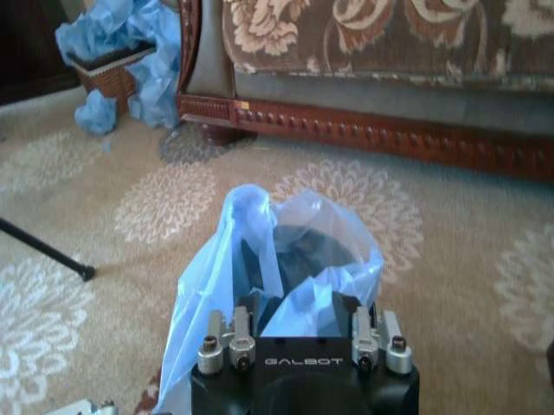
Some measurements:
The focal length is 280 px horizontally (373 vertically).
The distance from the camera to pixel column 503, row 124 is 68 cm.
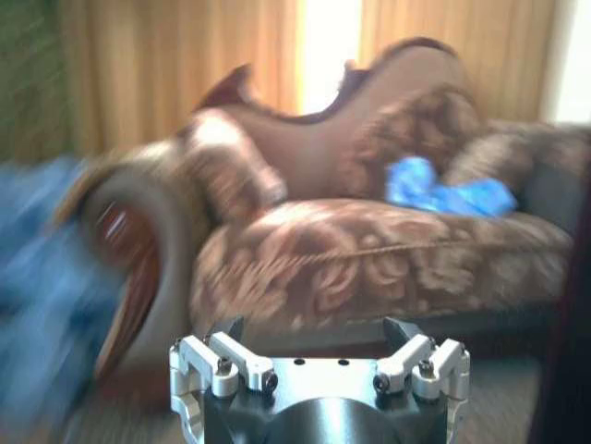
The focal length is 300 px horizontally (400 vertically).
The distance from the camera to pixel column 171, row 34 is 211 cm.
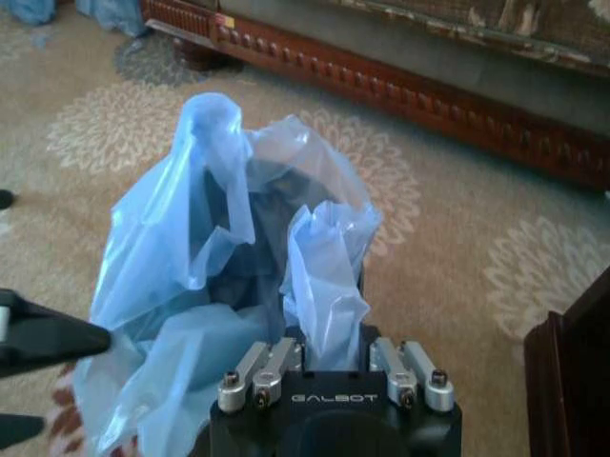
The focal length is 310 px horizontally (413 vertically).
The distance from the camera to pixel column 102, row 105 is 83 cm.
